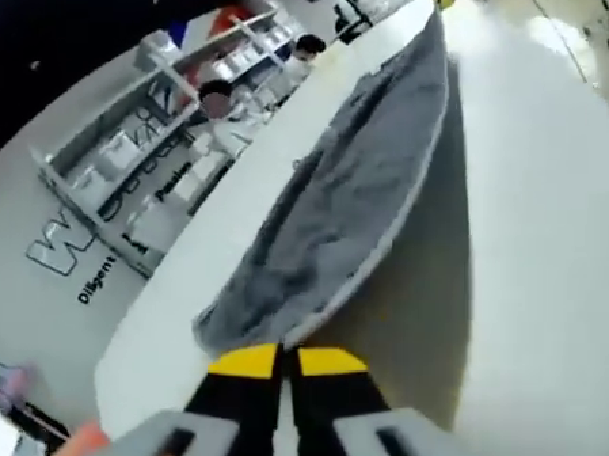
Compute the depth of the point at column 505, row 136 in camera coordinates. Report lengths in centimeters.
About 22.1 cm.
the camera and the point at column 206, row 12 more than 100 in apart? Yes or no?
Yes.
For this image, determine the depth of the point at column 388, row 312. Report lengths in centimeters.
Estimated at 20.6 cm.
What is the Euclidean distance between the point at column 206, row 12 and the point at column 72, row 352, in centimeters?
Just about 536.7 cm.
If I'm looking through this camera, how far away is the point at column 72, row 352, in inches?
I'd say 66.7 in.
